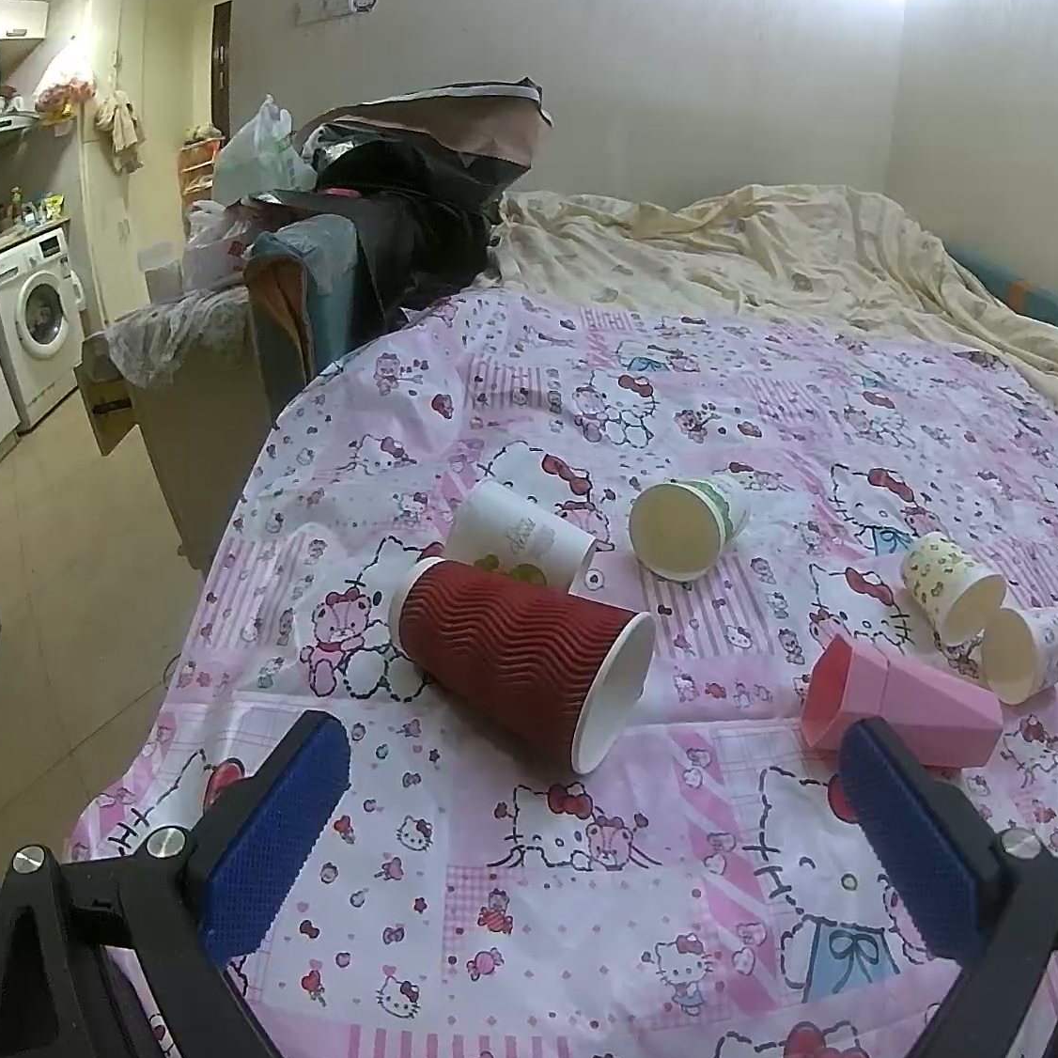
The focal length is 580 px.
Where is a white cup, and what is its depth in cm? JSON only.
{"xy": [522, 537], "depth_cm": 34.6}
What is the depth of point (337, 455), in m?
0.461
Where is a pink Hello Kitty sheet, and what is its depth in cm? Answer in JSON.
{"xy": [682, 421], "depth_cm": 59.7}
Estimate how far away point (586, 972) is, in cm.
19.1
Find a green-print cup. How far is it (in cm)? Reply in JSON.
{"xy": [688, 523], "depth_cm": 38.9}
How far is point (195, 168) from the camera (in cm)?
213.6
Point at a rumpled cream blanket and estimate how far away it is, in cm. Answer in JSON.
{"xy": [775, 241], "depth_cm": 127.2}
